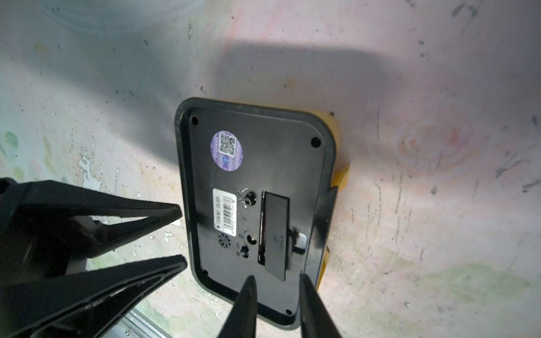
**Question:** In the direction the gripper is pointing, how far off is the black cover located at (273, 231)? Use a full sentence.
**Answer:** The forward offset of the black cover located at (273, 231) from the gripper's fingertips along the gripper's pointing direction is 3.4 centimeters.

